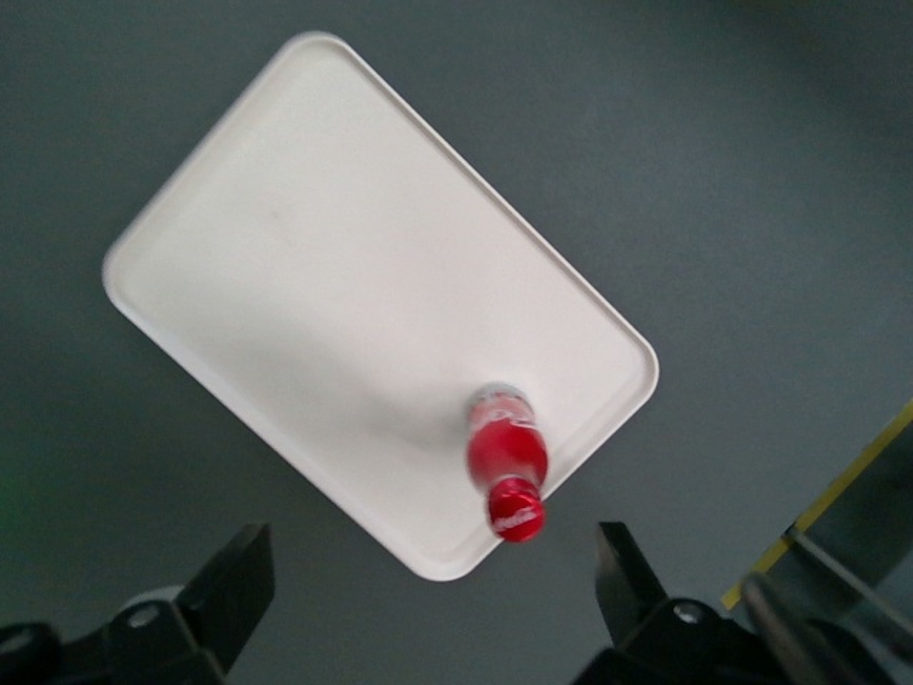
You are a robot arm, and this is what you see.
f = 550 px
For alignment with the bottle, is a rightward move of the end effector required? (yes/no) -> yes
Distance of the bottle from the lens in cm? -> About 30.0 cm from the camera.
